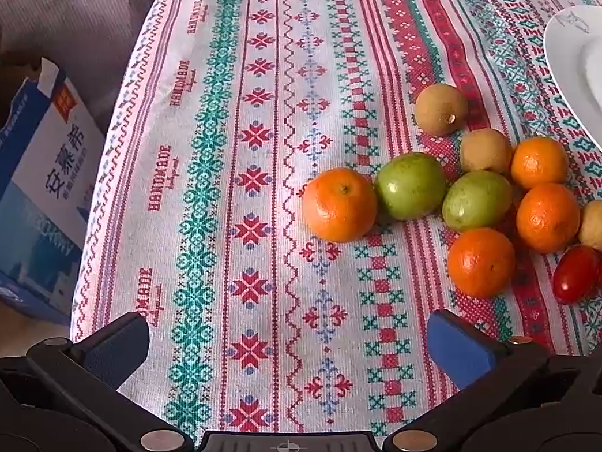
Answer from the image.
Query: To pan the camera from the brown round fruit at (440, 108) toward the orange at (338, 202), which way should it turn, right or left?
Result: Left.
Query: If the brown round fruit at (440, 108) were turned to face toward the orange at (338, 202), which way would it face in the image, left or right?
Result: Left.
